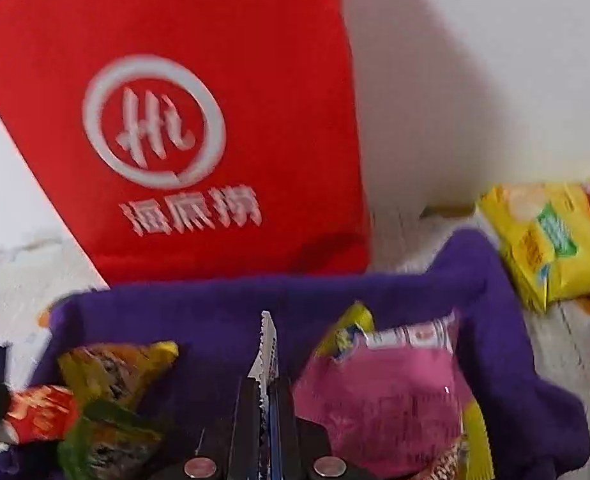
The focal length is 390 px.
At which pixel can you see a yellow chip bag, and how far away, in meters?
[563,238], 0.233 meters

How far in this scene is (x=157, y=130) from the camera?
0.207 m

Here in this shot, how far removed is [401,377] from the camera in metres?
0.176

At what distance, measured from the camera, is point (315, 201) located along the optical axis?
23.8 centimetres

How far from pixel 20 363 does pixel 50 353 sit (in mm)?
80

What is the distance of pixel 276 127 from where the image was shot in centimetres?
20.6

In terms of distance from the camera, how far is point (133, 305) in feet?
0.907

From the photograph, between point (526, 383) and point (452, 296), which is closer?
point (526, 383)

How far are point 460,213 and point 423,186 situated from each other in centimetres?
4.4

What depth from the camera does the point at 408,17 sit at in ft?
0.870

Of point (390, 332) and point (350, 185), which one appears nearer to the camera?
point (390, 332)

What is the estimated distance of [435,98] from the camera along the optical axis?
0.305 m

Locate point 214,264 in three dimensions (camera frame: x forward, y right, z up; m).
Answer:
(0.278, -0.058, -0.018)

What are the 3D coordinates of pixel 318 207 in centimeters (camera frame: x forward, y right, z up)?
(24.1, 1.4, 2.0)

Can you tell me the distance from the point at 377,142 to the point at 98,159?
0.751 feet

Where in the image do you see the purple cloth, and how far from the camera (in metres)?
(499, 340), 0.205 metres

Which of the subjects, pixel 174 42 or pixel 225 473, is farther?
pixel 174 42

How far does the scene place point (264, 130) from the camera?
207mm

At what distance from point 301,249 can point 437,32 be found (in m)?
0.208

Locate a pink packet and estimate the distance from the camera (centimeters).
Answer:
(384, 397), 17.3 centimeters
